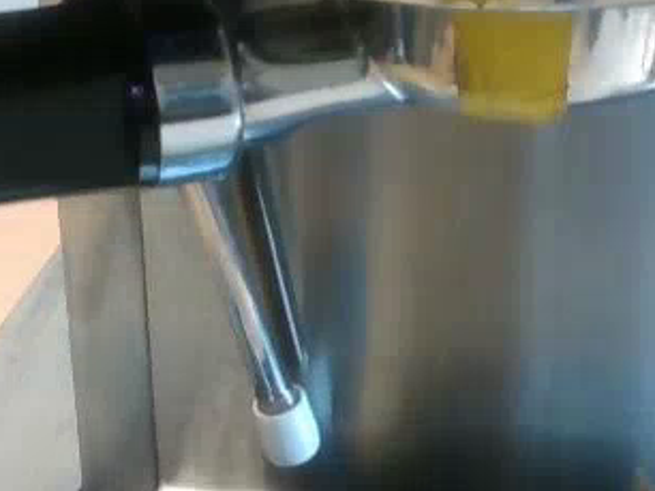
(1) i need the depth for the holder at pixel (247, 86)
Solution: 18.3 centimetres.
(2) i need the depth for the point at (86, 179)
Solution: 17.7 centimetres.
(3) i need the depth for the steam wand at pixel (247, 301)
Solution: 27.6 centimetres.
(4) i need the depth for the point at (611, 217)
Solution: 26.4 centimetres.
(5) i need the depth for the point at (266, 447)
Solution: 28.8 centimetres.
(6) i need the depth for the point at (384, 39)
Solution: 18.5 centimetres.
